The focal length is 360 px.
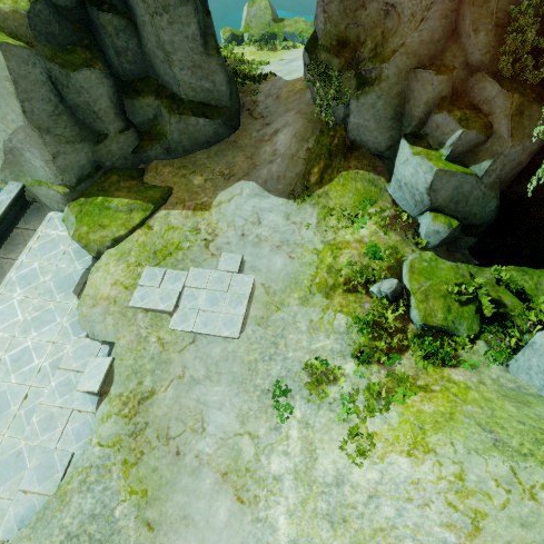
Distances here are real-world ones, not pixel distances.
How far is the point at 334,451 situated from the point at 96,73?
609 inches

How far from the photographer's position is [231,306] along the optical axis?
12.3 meters

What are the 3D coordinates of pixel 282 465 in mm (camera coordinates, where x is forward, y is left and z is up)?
(9337, -302, -5038)

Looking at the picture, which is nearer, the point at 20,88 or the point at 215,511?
the point at 215,511

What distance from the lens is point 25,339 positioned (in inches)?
519

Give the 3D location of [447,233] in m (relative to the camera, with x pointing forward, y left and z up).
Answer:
(11.40, -5.88, 1.30)

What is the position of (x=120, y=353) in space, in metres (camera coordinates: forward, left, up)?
(12.02, 4.85, -2.63)

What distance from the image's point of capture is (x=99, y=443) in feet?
35.3

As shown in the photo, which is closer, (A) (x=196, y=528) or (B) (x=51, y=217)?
(A) (x=196, y=528)

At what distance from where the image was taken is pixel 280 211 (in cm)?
1457

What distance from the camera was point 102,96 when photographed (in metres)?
14.6

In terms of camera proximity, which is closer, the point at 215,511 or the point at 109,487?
the point at 215,511

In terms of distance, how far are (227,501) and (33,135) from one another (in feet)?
46.5

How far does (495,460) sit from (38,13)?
61.4ft

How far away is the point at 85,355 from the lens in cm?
1252

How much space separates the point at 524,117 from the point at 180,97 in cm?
1298

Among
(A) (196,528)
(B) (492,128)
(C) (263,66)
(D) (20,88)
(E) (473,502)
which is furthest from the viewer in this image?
(C) (263,66)

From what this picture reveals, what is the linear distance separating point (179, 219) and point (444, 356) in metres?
10.8

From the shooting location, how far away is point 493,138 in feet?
32.6

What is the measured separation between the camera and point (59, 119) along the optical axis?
1434cm

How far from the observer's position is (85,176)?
15.8 meters

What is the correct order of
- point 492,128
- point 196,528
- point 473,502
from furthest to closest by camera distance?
point 492,128, point 196,528, point 473,502

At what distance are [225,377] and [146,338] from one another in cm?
304
